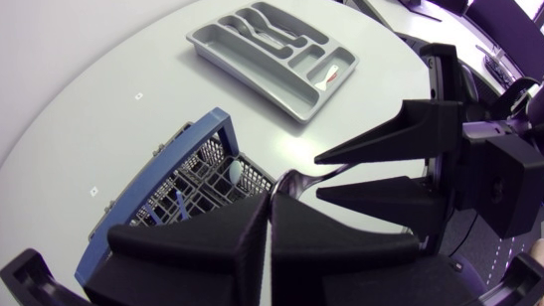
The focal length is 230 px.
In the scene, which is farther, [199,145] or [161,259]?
[199,145]

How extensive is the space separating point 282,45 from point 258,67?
117mm

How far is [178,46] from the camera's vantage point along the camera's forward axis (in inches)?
20.52

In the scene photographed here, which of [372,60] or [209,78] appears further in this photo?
[372,60]

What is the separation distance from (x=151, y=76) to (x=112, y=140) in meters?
0.182

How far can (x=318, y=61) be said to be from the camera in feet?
1.590

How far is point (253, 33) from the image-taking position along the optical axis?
528 millimetres

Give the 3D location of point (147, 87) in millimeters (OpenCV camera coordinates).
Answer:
(-289, -146, 450)

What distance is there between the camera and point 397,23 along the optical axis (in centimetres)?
76.0

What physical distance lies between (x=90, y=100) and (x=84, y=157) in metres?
0.161

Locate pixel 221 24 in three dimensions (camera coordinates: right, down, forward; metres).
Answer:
(-0.137, -0.338, 0.515)

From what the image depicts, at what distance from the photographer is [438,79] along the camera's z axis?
0.353 feet

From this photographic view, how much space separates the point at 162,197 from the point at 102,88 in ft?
1.367

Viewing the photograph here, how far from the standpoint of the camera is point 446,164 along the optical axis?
11.3 centimetres

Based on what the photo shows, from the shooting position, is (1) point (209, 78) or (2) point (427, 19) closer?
(1) point (209, 78)

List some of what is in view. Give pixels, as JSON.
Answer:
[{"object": "grey drawer organizer", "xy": [266, 49]}, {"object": "spoon", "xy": [301, 180]}]

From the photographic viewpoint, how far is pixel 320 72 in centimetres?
51.8

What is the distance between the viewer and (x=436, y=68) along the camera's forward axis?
4.20 inches
